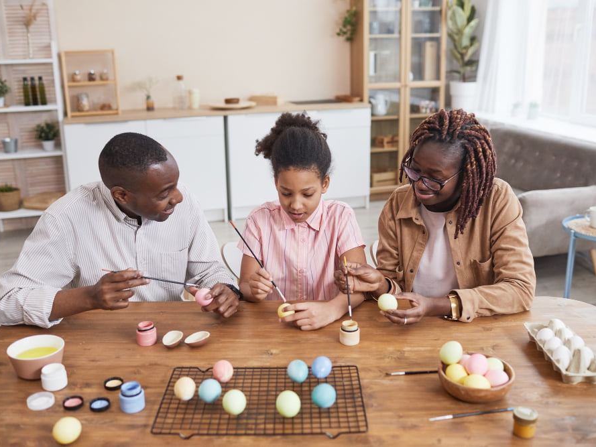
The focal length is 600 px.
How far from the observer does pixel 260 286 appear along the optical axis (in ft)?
5.74

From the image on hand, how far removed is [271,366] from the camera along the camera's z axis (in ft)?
4.76

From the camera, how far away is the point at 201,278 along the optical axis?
213 cm

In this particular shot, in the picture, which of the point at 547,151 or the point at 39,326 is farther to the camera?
the point at 547,151

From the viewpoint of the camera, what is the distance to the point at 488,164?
5.94ft

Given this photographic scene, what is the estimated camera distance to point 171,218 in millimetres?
2044

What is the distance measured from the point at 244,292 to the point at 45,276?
0.62 meters

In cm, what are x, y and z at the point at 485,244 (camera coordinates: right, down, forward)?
(60, 7, 190)

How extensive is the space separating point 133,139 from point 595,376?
1389 millimetres

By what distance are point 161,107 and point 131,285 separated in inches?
161

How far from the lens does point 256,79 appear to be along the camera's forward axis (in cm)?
560

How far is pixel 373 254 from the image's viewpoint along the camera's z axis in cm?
237

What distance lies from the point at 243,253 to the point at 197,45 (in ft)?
12.6

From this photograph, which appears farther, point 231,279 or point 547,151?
point 547,151

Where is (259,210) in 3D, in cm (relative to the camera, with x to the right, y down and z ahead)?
(-13, -4, 205)

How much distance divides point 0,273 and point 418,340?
350 cm

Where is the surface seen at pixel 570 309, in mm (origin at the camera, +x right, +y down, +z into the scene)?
(794, 250, 1733)

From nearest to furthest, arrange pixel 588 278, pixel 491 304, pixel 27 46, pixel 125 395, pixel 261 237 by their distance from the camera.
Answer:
pixel 125 395
pixel 491 304
pixel 261 237
pixel 588 278
pixel 27 46

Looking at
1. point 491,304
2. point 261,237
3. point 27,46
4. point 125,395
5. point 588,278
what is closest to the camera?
point 125,395

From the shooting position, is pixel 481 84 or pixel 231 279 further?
pixel 481 84

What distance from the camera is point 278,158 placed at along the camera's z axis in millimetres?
1867

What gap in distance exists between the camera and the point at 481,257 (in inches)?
75.4

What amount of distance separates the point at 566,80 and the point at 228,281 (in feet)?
12.9
